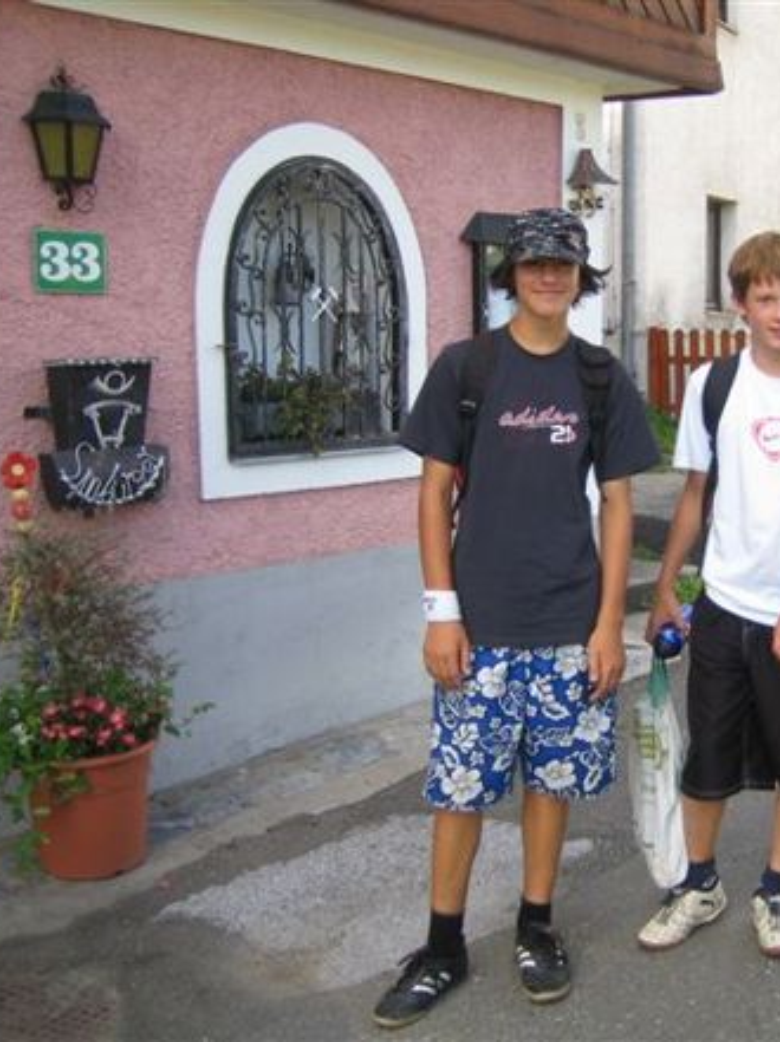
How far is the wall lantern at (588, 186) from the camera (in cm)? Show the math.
Edge pixels: (589, 148), (589, 217)
Actual size ≈ 33.0 cm
Size in the image = 217 − 148 = 69 px
Focal length ≈ 1430 px
Depth = focal length × actual size / size in the image = 1430 × 33.0 / 69 = 683.9 cm
